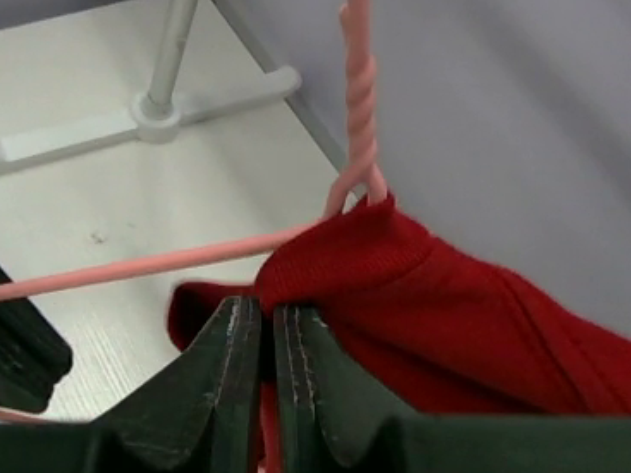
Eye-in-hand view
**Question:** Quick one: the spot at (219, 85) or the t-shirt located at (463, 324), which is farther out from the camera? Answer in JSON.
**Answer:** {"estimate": "spot at (219, 85)"}

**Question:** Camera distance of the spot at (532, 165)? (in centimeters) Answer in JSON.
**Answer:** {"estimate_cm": 62.8}

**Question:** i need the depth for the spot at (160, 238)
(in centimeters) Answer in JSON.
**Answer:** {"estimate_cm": 67.6}

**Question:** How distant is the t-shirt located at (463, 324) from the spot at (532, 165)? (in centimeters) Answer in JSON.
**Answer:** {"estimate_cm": 49.2}

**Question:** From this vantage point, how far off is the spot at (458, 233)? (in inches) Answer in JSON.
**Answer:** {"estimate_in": 28.8}

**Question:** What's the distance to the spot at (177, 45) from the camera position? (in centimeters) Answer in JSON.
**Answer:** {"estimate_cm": 62.9}

